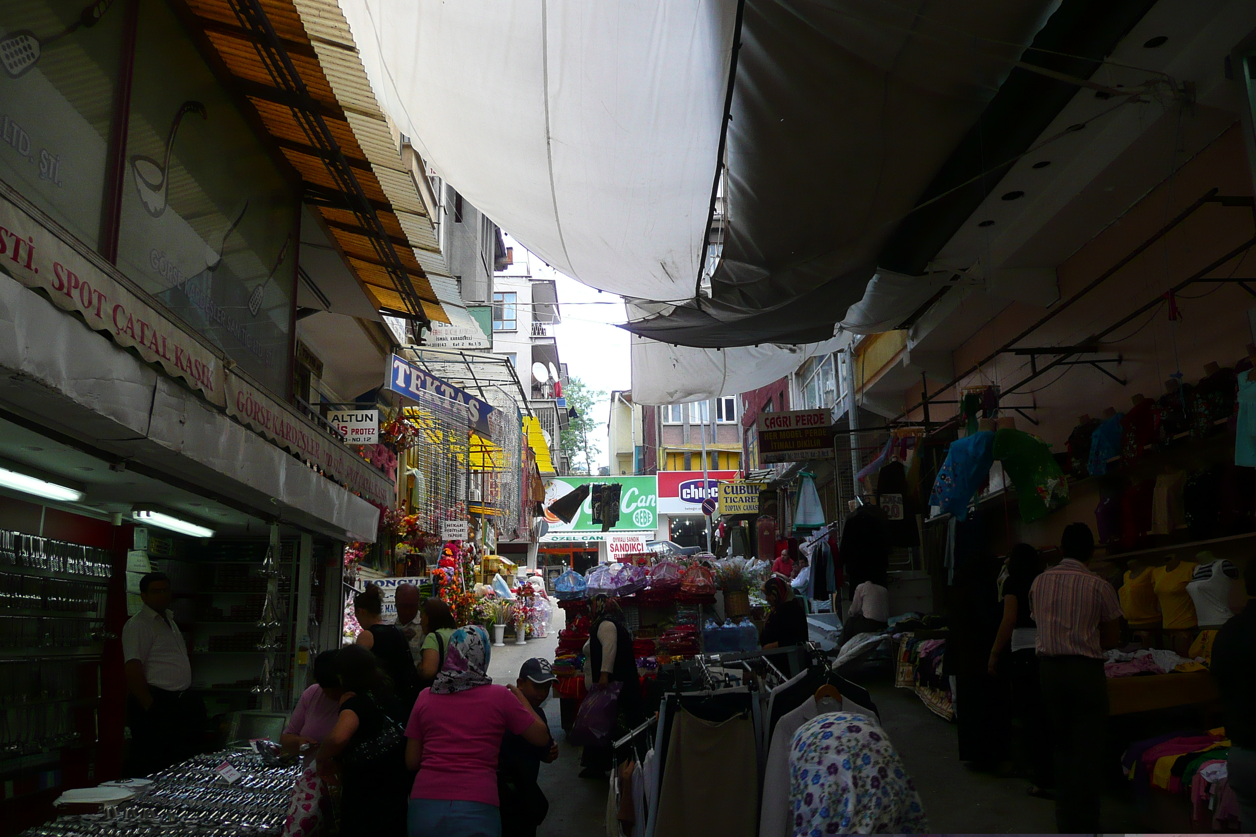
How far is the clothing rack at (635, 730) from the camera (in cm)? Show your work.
Endpoints: (613, 747), (657, 716)
True span ≈ 30.6 cm
Span in the image = √((657 − 613)² + (747 − 716)²) = 54 px
Focal length ≈ 890 px
Distance from the camera = focal length × true span / span in the image = 890 × 30.6 / 54 = 504.3 cm
